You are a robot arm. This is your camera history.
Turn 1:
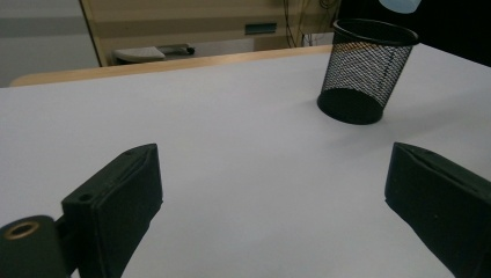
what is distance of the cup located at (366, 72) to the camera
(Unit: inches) Roughly 10.3 inches
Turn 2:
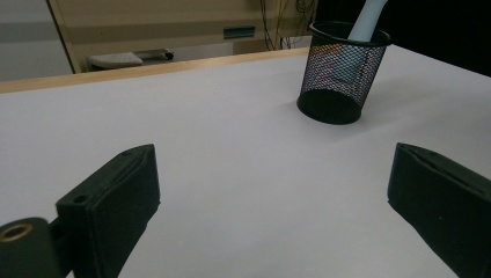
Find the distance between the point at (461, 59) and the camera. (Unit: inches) Roughly 30.0 inches
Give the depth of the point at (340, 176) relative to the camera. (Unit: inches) Roughly 9.1 inches
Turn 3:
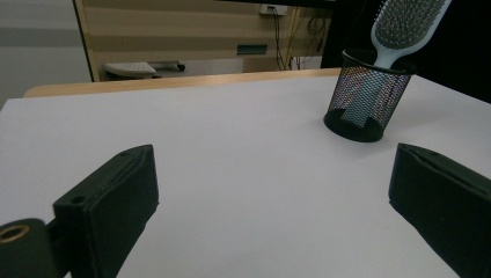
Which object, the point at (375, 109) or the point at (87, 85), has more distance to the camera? The point at (87, 85)
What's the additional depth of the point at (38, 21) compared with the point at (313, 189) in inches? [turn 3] Roughly 30.8 inches
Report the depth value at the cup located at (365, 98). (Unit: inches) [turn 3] Roughly 11.9 inches
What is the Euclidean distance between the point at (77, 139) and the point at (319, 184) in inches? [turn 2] Roughly 9.4 inches
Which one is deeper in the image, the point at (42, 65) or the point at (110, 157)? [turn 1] The point at (42, 65)
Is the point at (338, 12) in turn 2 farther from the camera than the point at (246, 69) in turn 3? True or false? False
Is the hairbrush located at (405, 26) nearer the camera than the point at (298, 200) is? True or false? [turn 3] False
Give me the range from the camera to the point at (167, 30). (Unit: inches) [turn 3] Roughly 51.5 inches
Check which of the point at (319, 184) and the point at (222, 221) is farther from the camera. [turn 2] The point at (319, 184)
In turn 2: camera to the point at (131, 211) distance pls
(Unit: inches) Roughly 2.8 inches
